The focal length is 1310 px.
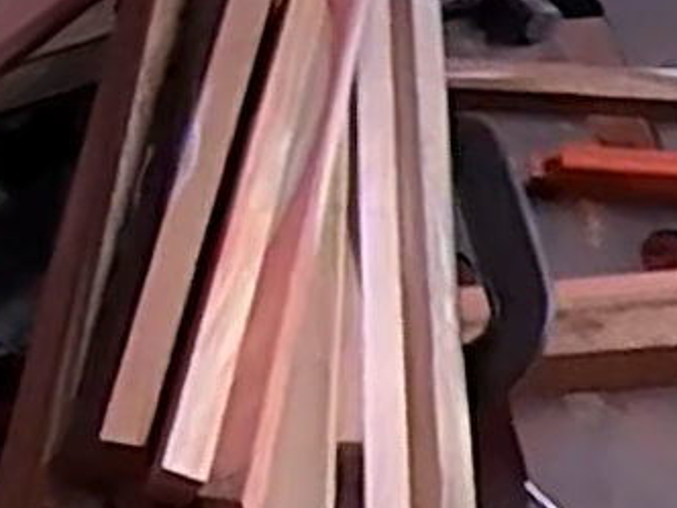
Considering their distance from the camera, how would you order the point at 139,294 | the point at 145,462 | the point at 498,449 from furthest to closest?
1. the point at 498,449
2. the point at 139,294
3. the point at 145,462

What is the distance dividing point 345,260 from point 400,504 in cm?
13.1

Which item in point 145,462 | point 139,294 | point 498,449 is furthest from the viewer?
point 498,449

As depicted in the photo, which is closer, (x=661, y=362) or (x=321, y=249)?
(x=321, y=249)

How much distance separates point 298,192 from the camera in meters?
0.675

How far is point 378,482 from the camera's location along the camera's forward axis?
625 mm

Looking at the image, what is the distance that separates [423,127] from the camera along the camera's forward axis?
30.66 inches

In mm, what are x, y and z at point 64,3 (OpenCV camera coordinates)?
(-171, -157, 804)

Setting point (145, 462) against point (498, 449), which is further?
point (498, 449)

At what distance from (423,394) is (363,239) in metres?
0.087

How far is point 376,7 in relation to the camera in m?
0.789

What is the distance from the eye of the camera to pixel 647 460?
0.746 metres

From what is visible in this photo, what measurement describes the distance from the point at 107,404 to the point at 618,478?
308 millimetres

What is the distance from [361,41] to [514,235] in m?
0.146

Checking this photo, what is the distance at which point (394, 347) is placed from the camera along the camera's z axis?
681 mm

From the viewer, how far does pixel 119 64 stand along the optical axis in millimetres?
852

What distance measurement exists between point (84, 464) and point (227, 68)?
0.789ft

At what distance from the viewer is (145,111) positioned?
27.79 inches

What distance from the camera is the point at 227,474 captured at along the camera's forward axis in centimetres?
55.6

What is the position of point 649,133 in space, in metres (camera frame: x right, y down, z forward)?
(0.207, -0.081, 0.903)

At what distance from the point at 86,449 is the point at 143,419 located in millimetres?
28

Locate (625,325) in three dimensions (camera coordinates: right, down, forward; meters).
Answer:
(0.160, 0.040, 0.766)
